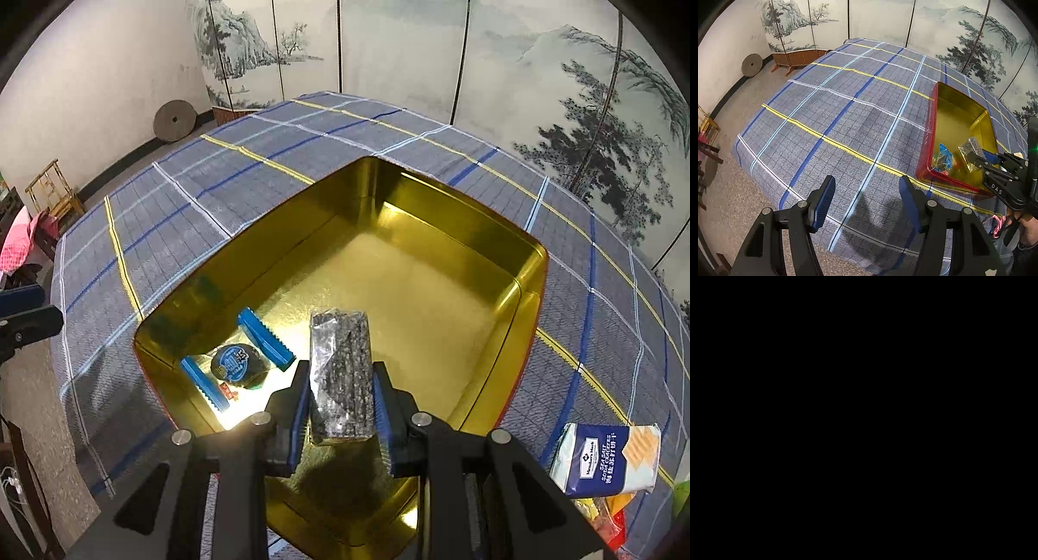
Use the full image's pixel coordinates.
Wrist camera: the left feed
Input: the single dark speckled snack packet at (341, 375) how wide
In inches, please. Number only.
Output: 1.0
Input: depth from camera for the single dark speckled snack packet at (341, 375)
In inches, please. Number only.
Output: 4.1
